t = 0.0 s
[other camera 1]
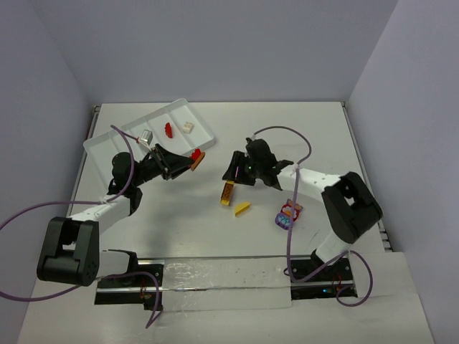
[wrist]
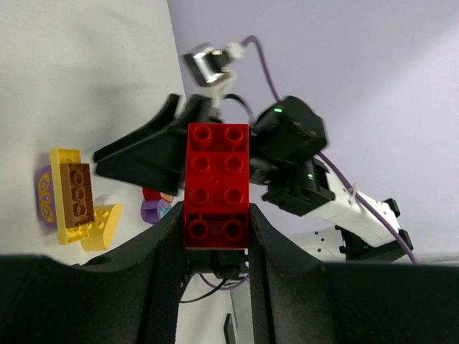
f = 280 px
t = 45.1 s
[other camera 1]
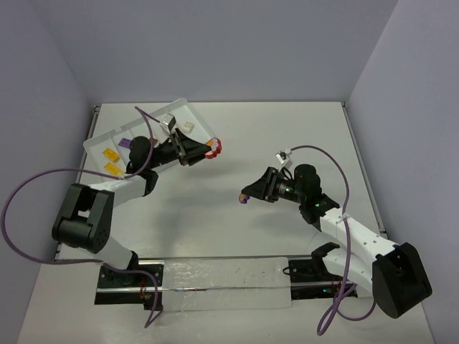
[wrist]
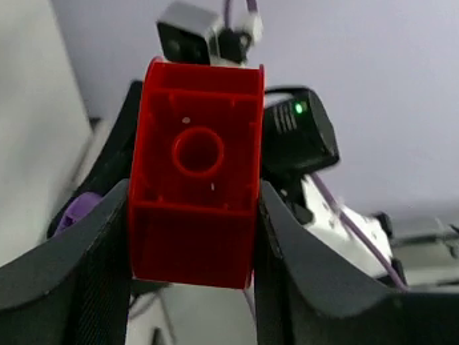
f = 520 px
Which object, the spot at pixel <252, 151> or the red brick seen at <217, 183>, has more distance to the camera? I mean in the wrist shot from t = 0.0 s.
My answer is the spot at pixel <252, 151>.
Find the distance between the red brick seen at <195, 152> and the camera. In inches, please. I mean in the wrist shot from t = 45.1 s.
Roughly 5.2 in.
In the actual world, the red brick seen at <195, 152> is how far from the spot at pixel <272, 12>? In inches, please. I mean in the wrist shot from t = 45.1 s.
Around 25.5 in.
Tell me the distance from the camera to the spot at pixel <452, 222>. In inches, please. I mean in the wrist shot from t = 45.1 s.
That's 37.7 in.
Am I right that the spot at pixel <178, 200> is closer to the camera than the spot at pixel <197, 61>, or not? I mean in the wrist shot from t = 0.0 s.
no
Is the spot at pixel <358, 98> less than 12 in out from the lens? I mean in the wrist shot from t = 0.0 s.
no
